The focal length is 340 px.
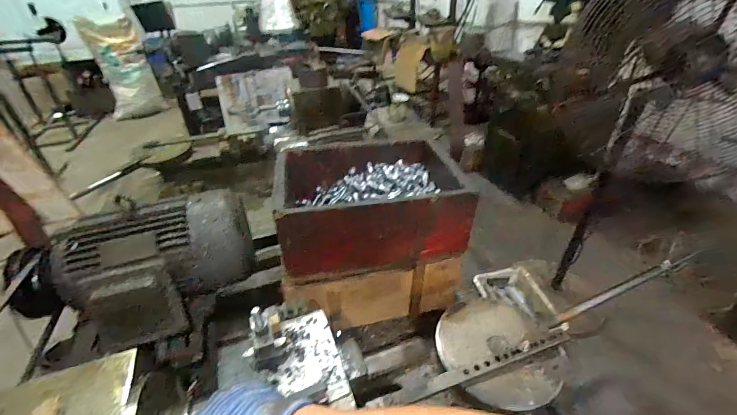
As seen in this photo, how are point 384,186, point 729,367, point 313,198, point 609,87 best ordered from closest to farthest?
point 384,186
point 313,198
point 729,367
point 609,87

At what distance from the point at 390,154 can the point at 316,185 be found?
0.609ft

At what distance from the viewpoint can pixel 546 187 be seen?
92.15 inches

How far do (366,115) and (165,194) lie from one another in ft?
2.703

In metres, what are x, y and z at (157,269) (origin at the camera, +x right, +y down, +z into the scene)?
(-0.349, 0.102, 0.558)

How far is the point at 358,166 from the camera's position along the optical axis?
0.781 m

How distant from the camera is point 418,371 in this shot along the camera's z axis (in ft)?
1.808

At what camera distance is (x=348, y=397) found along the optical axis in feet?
1.385

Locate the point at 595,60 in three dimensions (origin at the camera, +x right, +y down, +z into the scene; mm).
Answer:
(1250, -811, 1861)

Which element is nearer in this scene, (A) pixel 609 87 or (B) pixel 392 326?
(B) pixel 392 326

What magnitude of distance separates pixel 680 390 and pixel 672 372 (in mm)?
78

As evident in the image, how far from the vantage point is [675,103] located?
1005 mm

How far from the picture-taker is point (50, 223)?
2.316 ft

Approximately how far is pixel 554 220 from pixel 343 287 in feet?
7.260

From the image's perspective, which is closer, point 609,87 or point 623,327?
point 623,327

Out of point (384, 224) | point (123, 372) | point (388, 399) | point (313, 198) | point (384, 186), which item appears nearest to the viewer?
point (123, 372)

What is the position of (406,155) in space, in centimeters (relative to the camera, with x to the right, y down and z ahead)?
(8.7, -12.1, 77.7)

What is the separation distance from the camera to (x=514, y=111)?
2.252 metres

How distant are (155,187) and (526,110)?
211.6 cm

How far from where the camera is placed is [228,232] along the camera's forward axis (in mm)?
622

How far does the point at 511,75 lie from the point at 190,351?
2249 mm

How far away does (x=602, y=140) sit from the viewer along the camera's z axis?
6.343 feet

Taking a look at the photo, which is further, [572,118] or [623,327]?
[572,118]
